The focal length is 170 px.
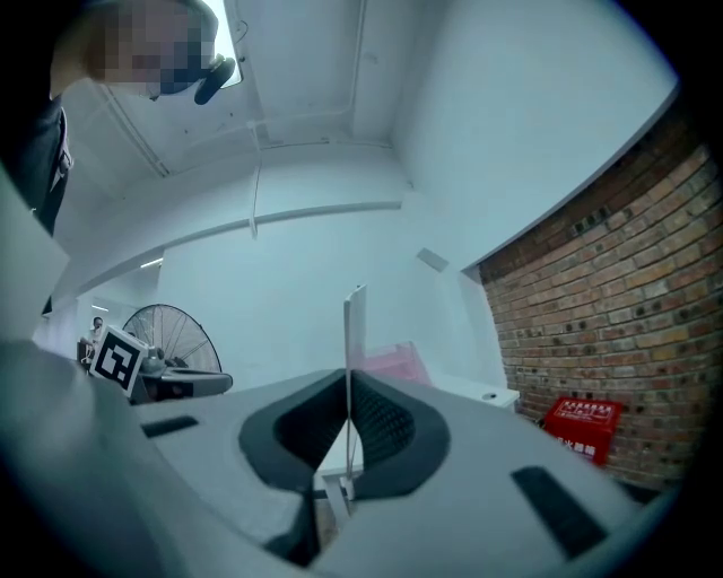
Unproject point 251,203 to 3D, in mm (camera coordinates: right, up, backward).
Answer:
(-865, 703, -1185)

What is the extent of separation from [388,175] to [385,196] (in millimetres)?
284

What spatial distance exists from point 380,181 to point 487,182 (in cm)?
90.7

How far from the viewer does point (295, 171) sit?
1.30 metres

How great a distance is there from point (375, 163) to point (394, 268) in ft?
3.52

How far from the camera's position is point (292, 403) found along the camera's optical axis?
64 millimetres

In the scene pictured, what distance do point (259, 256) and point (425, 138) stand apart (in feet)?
5.07

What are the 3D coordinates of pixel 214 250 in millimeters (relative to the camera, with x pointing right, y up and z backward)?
(-1165, 320, -1136)

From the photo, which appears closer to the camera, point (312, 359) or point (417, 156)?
point (312, 359)

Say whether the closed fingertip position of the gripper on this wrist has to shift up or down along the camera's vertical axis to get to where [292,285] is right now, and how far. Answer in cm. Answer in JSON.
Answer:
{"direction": "up", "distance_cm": 8.0}

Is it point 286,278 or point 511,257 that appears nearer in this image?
point 511,257

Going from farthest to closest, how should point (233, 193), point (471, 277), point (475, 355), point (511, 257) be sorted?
point (233, 193)
point (471, 277)
point (475, 355)
point (511, 257)

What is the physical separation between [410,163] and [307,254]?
1.20 meters

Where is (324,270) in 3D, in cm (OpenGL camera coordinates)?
(-21.9, 12.8, -115.1)

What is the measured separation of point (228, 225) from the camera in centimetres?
114.6

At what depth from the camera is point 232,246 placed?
1155 millimetres

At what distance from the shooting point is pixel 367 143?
1.47 metres

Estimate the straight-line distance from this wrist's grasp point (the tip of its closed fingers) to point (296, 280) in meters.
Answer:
1.09

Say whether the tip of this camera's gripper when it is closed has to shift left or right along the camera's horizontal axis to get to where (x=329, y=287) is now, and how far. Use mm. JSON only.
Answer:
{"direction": "left", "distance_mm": 175}

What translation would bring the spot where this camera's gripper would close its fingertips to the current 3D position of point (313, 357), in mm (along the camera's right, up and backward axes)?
(-260, -370, -888)

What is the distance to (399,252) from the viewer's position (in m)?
1.22

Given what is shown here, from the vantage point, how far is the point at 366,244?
4.019 feet

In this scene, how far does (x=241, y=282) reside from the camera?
3.566 feet

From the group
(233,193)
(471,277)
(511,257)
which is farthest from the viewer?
(233,193)

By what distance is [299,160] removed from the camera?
1.34 metres

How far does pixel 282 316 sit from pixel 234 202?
3.593ft

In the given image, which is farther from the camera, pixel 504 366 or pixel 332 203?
pixel 332 203
